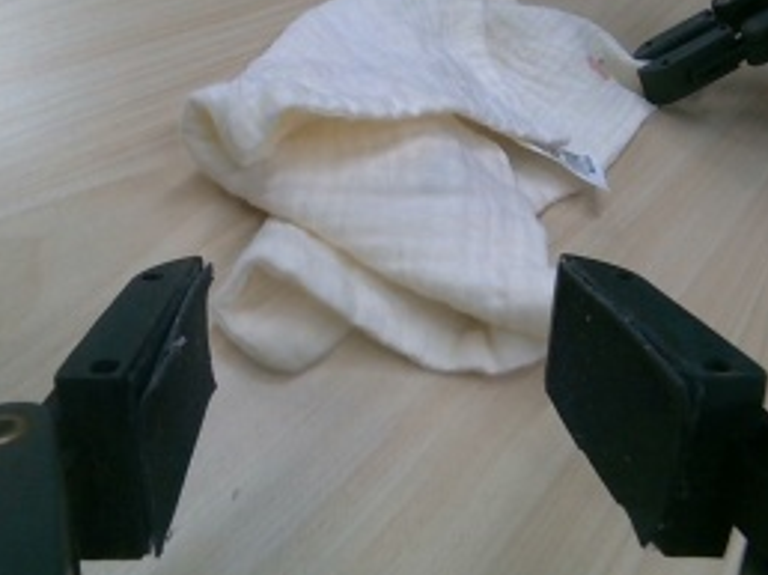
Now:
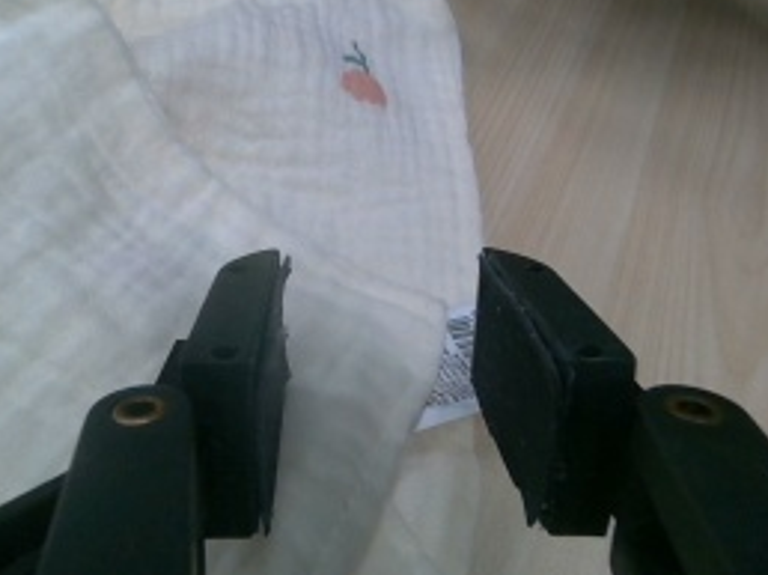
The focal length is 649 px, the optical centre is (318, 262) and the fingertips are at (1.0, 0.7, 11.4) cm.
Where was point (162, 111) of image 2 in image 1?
[485, 24]
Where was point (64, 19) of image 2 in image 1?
out of view
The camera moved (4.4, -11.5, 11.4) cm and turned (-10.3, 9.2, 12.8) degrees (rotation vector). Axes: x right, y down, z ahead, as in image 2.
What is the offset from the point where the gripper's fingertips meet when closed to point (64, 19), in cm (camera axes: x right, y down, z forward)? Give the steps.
Same point in image 1: out of view, so can't triangulate
Estimated depth ≈ 15.7 cm
Right of the camera = (x − centre x) × depth / focal length = (64 − 318) × 15.7 / 649 = -6.1 cm
Down from the camera = (y − centre y) × depth / focal length = (19 − 262) × 15.7 / 649 = -5.9 cm
Offset = (right, down, depth) − fingertips = (-6.1, -5.9, 15.7) − (1.0, 0.7, 11.4) = (-7.1, -6.6, 4.3) cm
Would closing now pinch that exact spot? no
